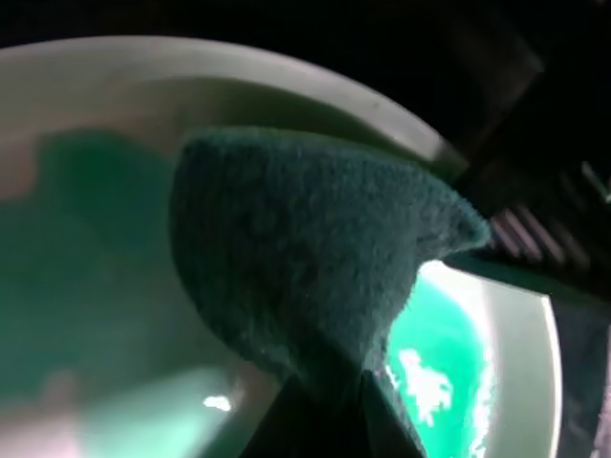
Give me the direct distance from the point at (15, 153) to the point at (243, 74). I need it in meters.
0.049 m
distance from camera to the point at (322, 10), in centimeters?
11.0 cm
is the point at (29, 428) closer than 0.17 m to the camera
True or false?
true
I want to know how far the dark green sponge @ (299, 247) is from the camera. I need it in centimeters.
9.4 cm
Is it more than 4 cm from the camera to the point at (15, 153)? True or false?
true
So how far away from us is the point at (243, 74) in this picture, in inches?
3.9 in
